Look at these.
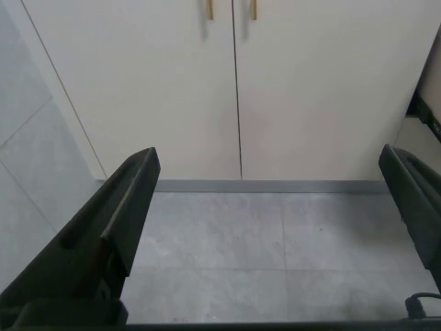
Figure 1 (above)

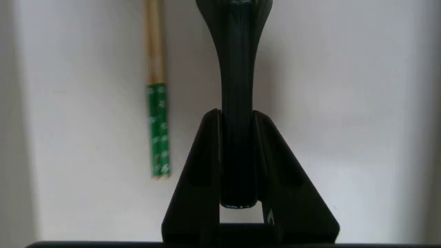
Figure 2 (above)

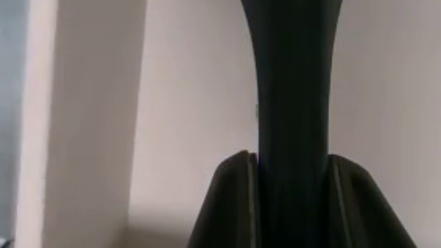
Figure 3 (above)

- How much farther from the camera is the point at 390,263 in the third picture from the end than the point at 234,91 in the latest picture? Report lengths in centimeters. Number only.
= 34
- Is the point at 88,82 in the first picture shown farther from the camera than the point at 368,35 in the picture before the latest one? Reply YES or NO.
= YES
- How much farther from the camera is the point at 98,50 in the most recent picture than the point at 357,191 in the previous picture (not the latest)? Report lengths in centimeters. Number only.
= 18
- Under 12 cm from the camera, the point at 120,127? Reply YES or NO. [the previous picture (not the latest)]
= NO
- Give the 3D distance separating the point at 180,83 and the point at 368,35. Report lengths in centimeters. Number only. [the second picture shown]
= 15
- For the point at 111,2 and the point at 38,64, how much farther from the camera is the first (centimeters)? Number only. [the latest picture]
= 7
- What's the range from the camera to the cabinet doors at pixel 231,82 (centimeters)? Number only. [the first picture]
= 69
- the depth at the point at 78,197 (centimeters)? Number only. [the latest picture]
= 35
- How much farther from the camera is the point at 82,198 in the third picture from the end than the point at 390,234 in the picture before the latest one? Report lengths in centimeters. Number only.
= 68
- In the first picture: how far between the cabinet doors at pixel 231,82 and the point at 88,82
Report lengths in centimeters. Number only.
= 33
